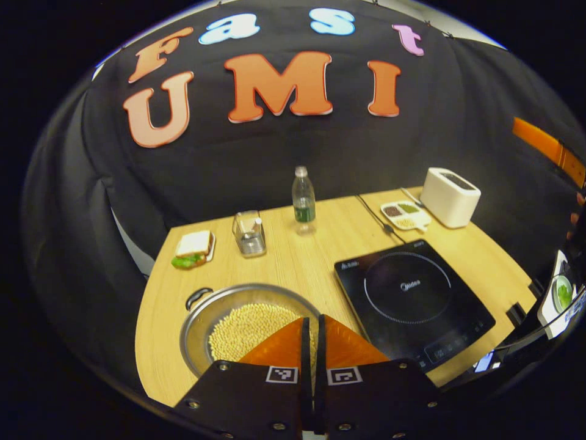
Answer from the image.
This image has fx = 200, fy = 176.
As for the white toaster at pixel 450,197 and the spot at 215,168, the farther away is the spot at 215,168.
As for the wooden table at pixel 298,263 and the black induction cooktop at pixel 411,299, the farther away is the wooden table.
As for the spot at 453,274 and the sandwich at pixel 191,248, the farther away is the sandwich at pixel 191,248.
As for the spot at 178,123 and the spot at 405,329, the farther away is the spot at 178,123.
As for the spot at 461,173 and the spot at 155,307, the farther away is the spot at 461,173.
